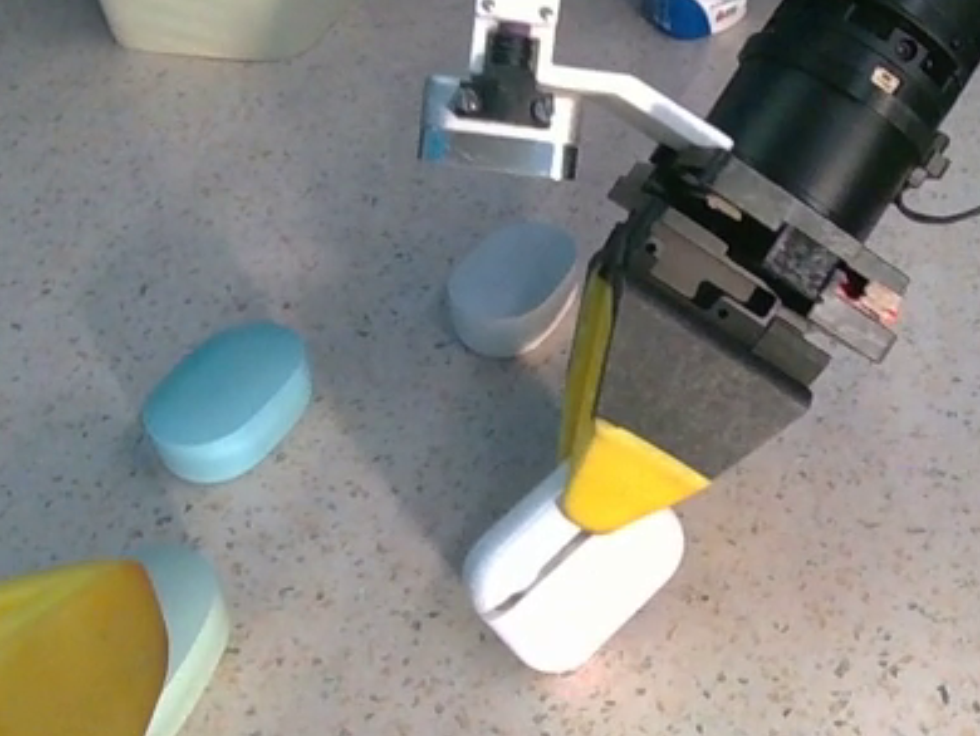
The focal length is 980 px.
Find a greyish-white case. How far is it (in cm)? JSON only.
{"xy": [513, 287], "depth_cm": 36.5}
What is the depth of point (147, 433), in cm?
31.1
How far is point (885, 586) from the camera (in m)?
0.300
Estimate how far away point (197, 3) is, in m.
0.517
